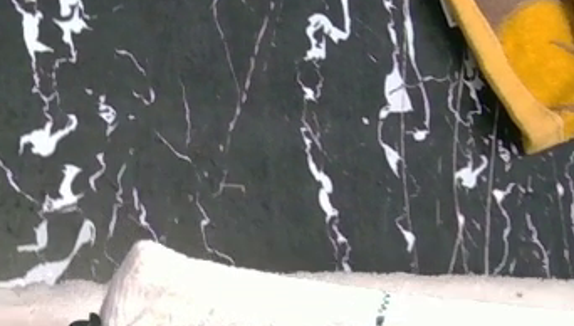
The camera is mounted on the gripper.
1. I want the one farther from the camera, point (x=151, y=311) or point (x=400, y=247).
That's point (x=400, y=247).
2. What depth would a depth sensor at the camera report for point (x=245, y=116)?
28.5 cm or so.
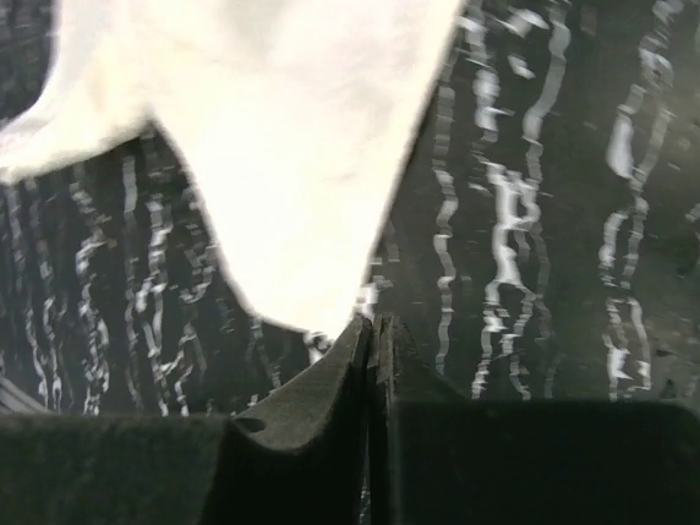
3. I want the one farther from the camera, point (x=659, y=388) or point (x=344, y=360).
That's point (x=659, y=388).
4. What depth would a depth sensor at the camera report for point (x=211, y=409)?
46.5 cm or so.
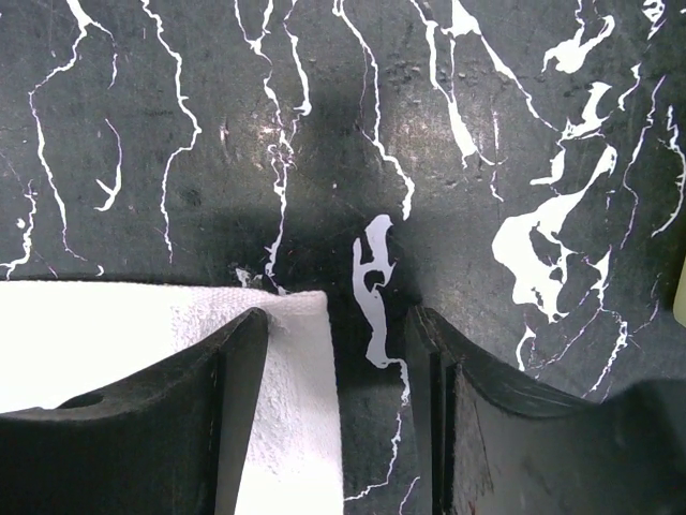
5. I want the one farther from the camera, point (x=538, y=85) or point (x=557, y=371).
That's point (x=557, y=371).
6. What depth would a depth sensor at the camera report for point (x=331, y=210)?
14.6 cm or so.
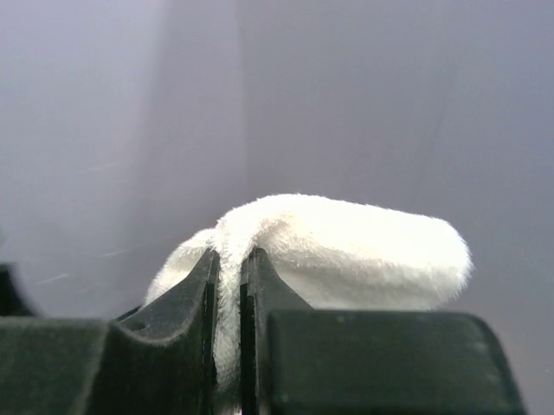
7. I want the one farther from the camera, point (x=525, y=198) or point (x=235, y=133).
That's point (x=235, y=133).
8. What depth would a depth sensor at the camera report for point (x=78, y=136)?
59.7 cm or so.
